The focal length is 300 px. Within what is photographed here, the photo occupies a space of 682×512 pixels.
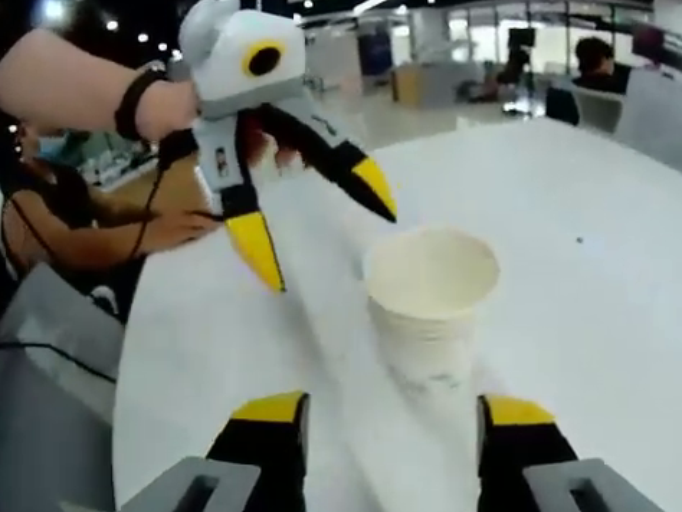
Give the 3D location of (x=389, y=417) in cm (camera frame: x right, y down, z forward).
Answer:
(3.2, 11.9, 20.0)

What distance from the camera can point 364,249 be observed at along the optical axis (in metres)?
0.373

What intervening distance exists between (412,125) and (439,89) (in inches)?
46.32

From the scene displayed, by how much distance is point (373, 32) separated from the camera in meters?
4.360

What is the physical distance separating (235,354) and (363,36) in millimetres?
5781

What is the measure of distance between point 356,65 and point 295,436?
581.7cm

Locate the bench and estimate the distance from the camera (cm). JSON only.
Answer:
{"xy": [633, 272], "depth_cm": 23.3}

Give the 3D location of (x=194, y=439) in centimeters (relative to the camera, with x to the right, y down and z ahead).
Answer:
(-13.4, 15.5, 20.9)

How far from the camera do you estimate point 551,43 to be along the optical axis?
124.56 inches

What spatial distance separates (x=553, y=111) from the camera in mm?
3040

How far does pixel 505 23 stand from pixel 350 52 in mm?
2775

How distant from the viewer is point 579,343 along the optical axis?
198 mm

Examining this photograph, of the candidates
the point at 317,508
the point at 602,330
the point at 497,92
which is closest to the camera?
the point at 317,508

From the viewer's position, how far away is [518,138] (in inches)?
25.32

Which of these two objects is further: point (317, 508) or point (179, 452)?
point (179, 452)

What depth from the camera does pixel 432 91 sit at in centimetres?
418.9

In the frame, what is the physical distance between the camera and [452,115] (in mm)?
3887

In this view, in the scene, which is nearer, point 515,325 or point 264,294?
point 515,325
